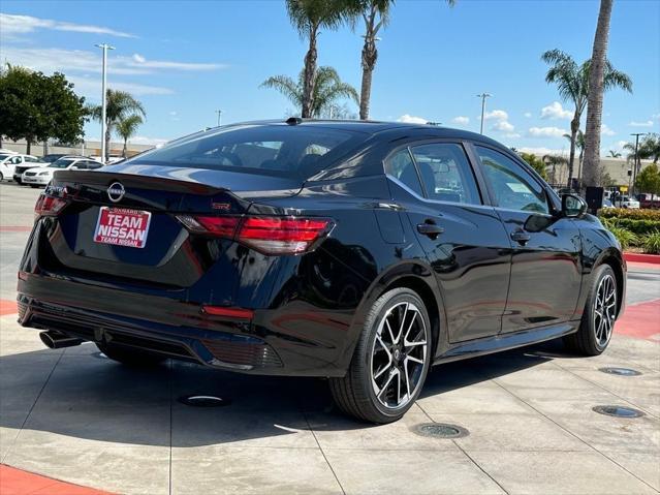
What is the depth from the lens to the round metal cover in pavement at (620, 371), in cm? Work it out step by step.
Edge pixels: (598, 369), (641, 374)
Physical size parallel to the image plane ≈ 33.2 cm
Apparent size = √((641 − 598)² + (374 − 369)²) = 43 px
Focal length ≈ 860 px
Depth = focal length × physical size ÷ apparent size = 860 × 33.2 ÷ 43 = 664.0 cm
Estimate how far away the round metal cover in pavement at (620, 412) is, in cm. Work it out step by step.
Edge pixels: (592, 408), (643, 414)
Physical size parallel to the image plane ≈ 32.6 cm
Apparent size = √((643 − 592)² + (414 − 408)²) = 51 px
Depth = focal length × physical size ÷ apparent size = 860 × 32.6 ÷ 51 = 549.7 cm
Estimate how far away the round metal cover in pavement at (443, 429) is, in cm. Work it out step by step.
Edge pixels: (410, 428), (468, 432)
Physical size parallel to the image plane ≈ 32.0 cm
Apparent size = √((468 − 410)² + (432 − 428)²) = 58 px
Depth = focal length × physical size ÷ apparent size = 860 × 32.0 ÷ 58 = 474.5 cm
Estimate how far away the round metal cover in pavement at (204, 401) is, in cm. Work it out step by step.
Edge pixels: (179, 401), (228, 401)
Physical size parallel to the image plane ≈ 28.6 cm
Apparent size = 228 − 179 = 49 px
Depth = focal length × physical size ÷ apparent size = 860 × 28.6 ÷ 49 = 502.0 cm
